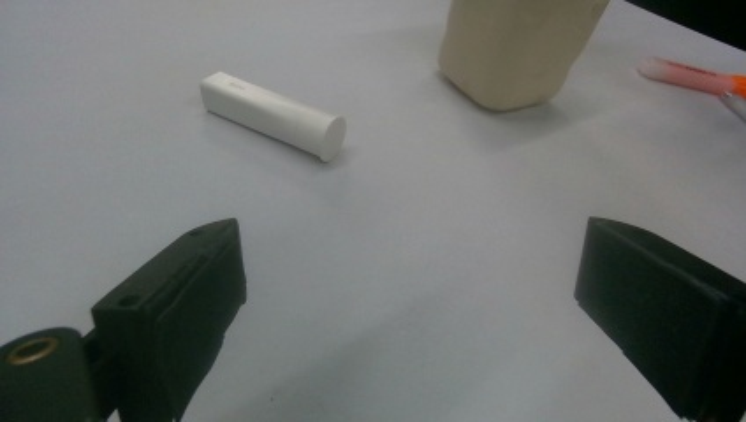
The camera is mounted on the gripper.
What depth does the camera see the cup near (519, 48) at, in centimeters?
Approx. 23.8cm.
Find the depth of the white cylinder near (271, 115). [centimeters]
Approx. 21.0cm.
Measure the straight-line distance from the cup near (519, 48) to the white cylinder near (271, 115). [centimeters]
Approx. 15.9cm.
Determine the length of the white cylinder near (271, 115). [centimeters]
Approx. 8.9cm.
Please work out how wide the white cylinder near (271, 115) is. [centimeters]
Approx. 2.5cm.
